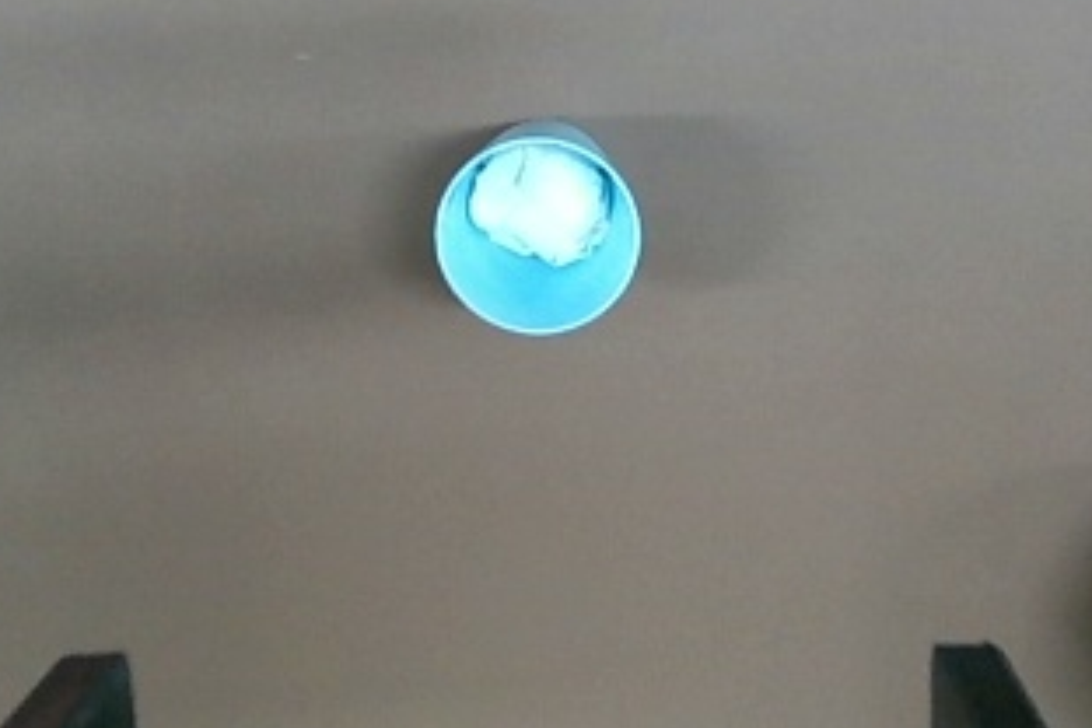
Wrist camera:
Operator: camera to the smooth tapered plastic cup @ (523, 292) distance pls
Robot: 55.3 centimeters.
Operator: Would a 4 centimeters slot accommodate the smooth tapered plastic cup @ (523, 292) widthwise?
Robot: no
